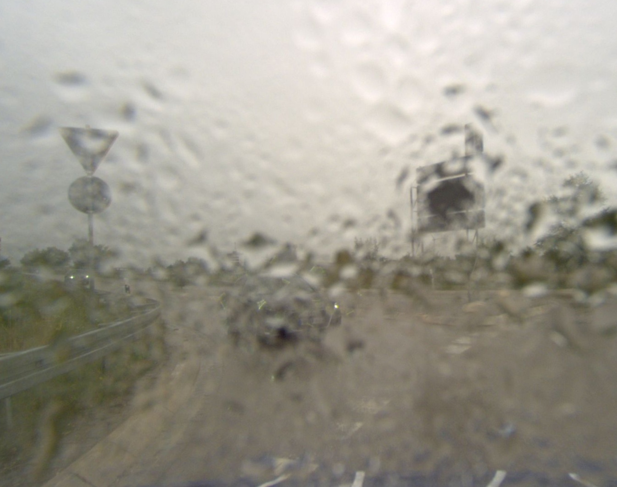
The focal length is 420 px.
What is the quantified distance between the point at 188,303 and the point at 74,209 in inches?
593

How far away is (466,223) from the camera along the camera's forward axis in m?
11.0

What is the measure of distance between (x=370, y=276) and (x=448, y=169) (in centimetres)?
2187

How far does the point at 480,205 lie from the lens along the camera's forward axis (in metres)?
11.2

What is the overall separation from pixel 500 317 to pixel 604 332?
2176 mm

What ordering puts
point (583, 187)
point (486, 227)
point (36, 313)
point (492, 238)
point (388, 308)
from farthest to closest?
point (492, 238), point (583, 187), point (36, 313), point (388, 308), point (486, 227)

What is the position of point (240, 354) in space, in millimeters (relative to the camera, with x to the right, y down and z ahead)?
(-1270, 2178, 8319)

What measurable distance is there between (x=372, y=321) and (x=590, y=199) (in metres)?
18.4

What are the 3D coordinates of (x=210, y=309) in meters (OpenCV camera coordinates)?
(-3.99, 2.82, 18.23)

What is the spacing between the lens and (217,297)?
22.3 metres

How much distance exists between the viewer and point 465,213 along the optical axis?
36.2 feet

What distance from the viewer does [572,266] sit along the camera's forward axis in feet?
73.6

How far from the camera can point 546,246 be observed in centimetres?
2358

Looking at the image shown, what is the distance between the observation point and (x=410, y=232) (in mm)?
12526

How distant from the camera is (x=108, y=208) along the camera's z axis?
7155mm

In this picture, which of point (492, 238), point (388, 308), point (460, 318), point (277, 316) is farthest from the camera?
point (492, 238)

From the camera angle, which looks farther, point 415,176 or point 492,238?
point 492,238

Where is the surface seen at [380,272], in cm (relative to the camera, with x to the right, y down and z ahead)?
(598, 234, 3291)

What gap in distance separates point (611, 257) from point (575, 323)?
807 inches

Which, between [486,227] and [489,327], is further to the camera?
[486,227]

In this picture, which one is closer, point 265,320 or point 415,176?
point 265,320

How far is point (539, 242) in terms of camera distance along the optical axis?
79.1 feet

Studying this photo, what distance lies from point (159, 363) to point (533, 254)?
2658cm
